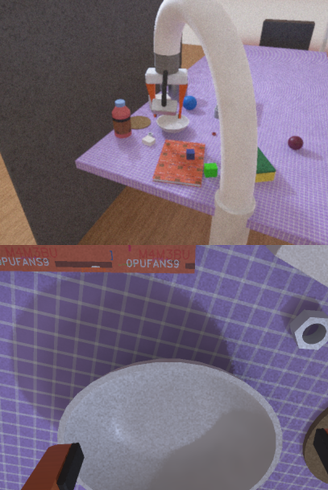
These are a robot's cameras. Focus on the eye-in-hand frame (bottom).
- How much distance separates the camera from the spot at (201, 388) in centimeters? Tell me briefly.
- Depth: 16.3 cm.
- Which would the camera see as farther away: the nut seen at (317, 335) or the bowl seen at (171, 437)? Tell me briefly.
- The bowl is the more distant one.
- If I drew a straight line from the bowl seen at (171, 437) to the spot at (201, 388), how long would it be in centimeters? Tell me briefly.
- approx 4.1 cm
